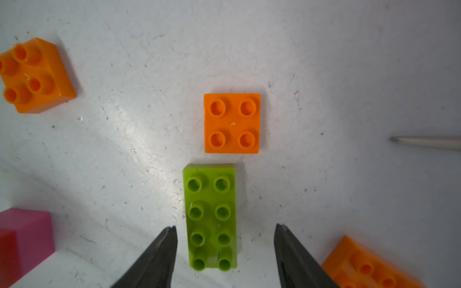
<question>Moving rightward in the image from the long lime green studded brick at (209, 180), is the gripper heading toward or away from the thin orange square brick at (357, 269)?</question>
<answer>toward</answer>
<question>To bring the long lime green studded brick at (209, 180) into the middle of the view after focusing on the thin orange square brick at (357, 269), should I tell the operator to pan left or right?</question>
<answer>left</answer>
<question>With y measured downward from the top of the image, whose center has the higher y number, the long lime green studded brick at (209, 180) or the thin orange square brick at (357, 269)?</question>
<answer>the thin orange square brick</answer>
